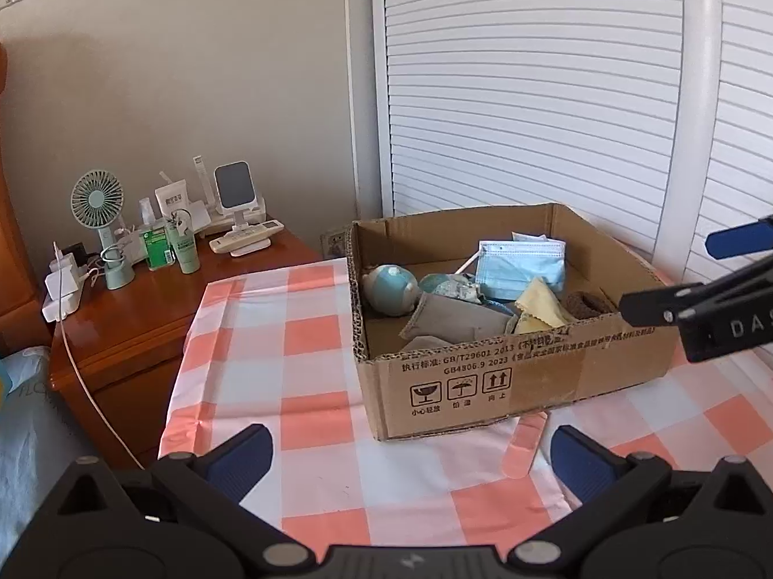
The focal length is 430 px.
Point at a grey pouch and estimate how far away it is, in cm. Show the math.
Position in the image: (456, 321)
Endpoints: (411, 316), (514, 323)
Apparent size = sqrt((514 - 411)^2 + (323 - 316)^2) = 103 px
Physical size ≈ 8.9 cm
Depth = focal length * physical size / apparent size = 430 * 8.9 / 103 = 37.2 cm
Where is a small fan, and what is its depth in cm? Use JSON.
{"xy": [98, 191], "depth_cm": 56.2}
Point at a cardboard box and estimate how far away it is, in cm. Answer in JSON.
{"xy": [488, 381], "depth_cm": 28.1}
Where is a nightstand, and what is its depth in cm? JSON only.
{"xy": [127, 336], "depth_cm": 51.3}
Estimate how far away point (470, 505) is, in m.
0.26
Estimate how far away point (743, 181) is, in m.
0.37
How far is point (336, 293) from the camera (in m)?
0.47
